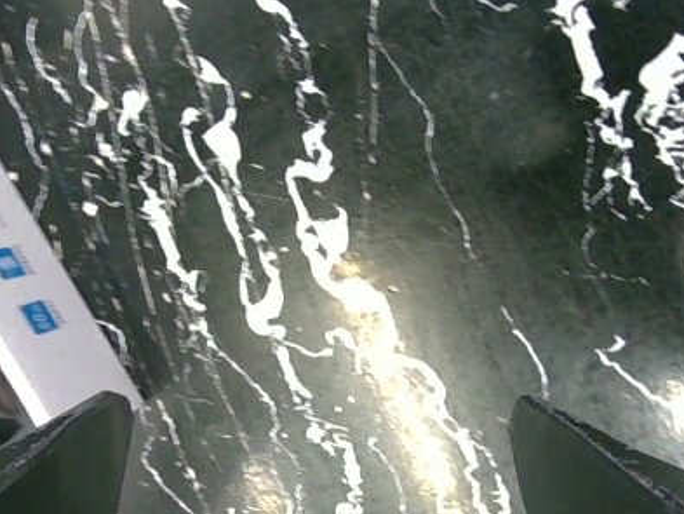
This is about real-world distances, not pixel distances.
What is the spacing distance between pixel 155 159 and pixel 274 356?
4.07 inches

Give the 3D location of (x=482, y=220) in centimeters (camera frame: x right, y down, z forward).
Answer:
(5.4, -1.4, 26.5)

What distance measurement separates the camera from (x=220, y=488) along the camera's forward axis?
0.331 m

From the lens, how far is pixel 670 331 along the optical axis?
249 millimetres

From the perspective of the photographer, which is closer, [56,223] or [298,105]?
[298,105]

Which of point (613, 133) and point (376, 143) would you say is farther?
point (376, 143)

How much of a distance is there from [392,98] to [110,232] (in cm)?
15.0

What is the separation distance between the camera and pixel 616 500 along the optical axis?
9.5 centimetres

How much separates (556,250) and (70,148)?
0.225 metres

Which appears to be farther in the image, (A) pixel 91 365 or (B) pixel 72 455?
(A) pixel 91 365

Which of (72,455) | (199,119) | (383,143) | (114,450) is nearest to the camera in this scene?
(72,455)

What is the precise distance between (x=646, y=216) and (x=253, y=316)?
0.165 meters

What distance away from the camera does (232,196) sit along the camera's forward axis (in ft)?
0.986

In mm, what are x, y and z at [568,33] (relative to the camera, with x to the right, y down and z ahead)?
(78, -76, 245)

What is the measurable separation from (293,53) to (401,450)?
0.564 ft

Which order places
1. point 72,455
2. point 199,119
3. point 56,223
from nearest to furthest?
point 72,455
point 199,119
point 56,223

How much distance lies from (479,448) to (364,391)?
0.178ft

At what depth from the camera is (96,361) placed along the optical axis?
323 millimetres

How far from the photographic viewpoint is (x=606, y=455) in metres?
0.106

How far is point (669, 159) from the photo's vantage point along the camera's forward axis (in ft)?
0.789

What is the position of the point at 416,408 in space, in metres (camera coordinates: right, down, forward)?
(0.032, 0.065, 0.288)

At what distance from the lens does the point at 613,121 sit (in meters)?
0.245

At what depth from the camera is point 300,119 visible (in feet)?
0.932
